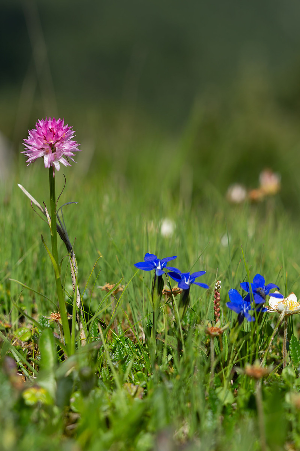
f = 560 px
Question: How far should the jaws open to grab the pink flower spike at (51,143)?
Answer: Approx. 2.4 cm

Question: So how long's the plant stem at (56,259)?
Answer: Approx. 8.1 cm

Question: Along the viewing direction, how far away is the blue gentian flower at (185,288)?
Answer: Approx. 23.0 cm

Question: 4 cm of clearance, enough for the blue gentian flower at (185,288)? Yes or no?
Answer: Yes

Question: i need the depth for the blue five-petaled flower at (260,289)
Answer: Approx. 24.5 cm

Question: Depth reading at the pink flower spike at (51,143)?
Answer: Approx. 23.3 cm

